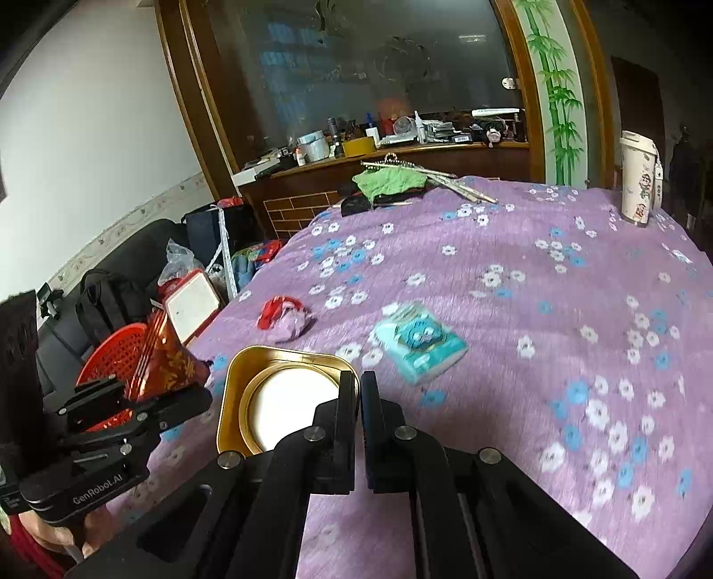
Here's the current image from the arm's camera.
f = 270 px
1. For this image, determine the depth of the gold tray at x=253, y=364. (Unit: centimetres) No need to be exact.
The camera is 13 centimetres from the gold tray at x=253, y=364.
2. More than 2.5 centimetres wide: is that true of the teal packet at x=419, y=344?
Yes
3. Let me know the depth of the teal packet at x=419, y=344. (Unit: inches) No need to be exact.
It's 9 inches away.
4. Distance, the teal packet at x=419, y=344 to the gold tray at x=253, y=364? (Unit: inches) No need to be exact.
Estimated: 5 inches.
